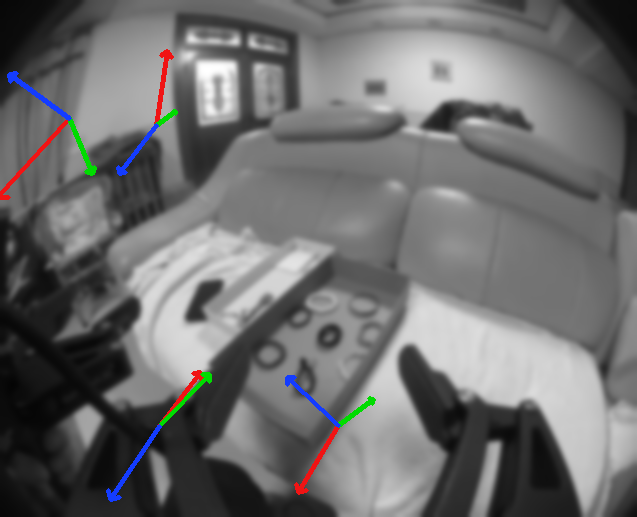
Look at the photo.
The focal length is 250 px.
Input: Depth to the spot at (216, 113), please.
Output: Approximately 233.3 cm.
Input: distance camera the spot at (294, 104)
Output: Approximately 323.9 cm.
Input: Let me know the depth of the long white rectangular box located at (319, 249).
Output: Approximately 66.3 cm.
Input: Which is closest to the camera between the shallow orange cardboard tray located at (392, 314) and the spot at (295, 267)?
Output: The shallow orange cardboard tray located at (392, 314).
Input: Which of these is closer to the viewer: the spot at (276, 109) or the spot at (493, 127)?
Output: The spot at (493, 127).
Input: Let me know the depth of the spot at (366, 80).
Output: Approximately 301.7 cm.
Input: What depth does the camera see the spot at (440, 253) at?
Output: Approximately 54.0 cm.
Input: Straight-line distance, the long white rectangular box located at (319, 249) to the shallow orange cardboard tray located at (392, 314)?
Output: Approximately 31.7 cm.
